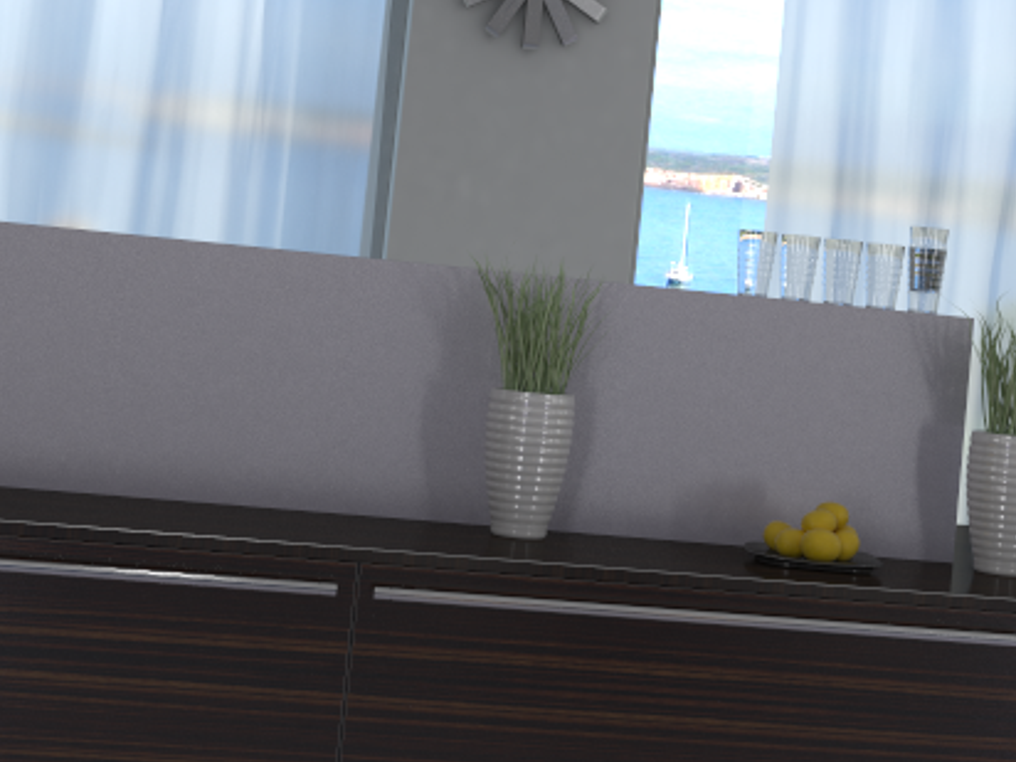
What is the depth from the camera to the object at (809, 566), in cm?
372.0
